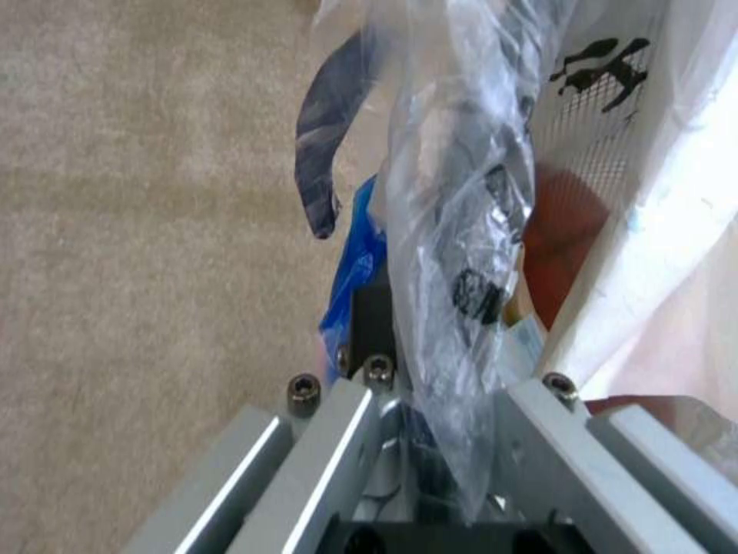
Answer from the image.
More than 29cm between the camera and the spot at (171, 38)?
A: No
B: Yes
B
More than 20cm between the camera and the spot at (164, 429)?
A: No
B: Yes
B
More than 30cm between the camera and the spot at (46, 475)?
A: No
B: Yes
B
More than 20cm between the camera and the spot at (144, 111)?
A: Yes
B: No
A
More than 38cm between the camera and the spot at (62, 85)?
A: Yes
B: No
A
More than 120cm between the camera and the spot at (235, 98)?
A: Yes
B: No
B
